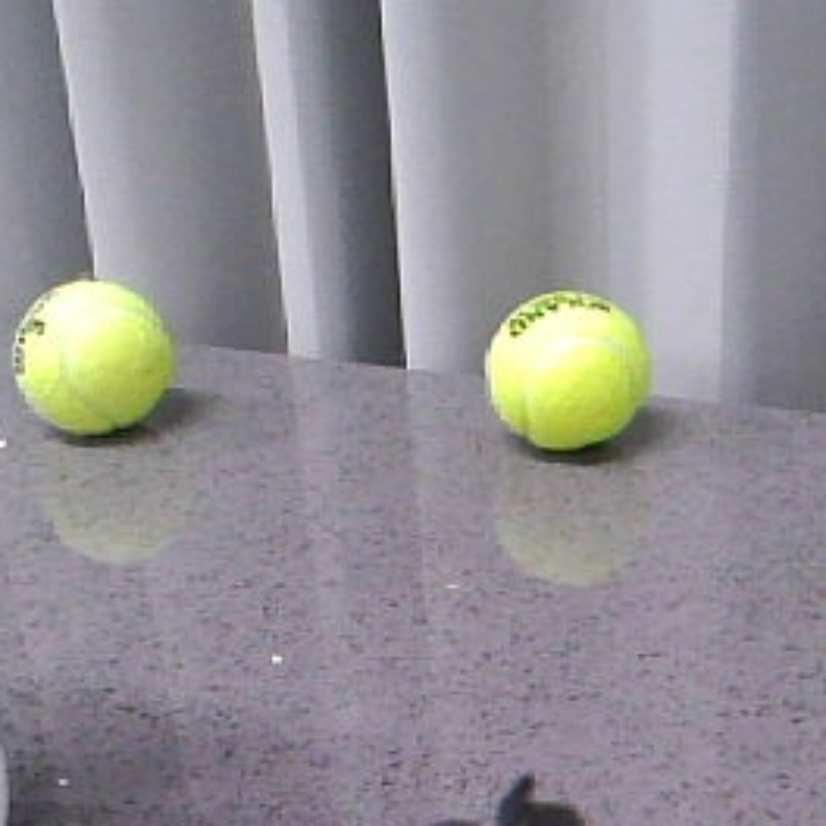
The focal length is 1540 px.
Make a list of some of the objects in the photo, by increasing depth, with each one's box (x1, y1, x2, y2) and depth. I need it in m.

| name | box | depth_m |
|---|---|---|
| yellow tennis ball | [485, 291, 651, 451] | 0.615 |
| yellow tennis ball | [13, 278, 178, 435] | 0.650 |

